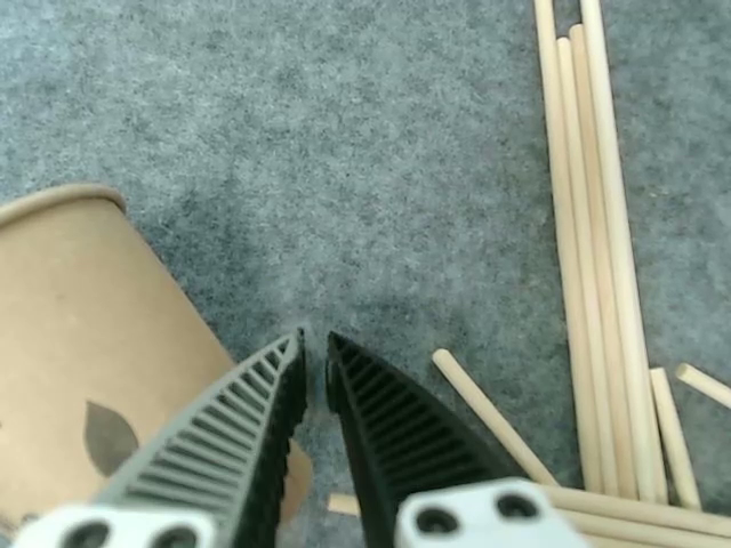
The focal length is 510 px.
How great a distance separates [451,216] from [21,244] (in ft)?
0.394

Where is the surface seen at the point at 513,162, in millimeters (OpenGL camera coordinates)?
(51, 38, -174)

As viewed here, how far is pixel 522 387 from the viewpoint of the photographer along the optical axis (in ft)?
0.546

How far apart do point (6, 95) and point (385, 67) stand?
0.405 ft

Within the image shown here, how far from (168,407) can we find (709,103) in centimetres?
19.9

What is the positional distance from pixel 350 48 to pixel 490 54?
0.048m

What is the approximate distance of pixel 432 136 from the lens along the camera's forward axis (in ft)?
0.568

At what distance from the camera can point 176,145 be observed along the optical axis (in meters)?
0.167

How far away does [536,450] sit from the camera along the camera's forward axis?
16.5 centimetres

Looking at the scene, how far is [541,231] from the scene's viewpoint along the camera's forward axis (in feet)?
0.565

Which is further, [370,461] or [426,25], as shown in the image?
[426,25]

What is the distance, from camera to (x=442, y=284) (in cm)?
16.8

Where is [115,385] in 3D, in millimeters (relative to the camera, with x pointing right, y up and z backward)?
(-48, -21, -100)

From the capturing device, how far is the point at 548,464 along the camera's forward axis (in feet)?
0.541

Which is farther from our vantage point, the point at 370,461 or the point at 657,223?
the point at 657,223

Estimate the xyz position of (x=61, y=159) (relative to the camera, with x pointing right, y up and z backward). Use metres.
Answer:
(-0.096, 0.037, -0.164)

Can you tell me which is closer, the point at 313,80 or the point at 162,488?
the point at 162,488

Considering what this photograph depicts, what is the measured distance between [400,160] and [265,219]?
0.160 ft

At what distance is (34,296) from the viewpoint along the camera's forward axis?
94 mm

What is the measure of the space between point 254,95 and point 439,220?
0.243 ft

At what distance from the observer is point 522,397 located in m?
0.166
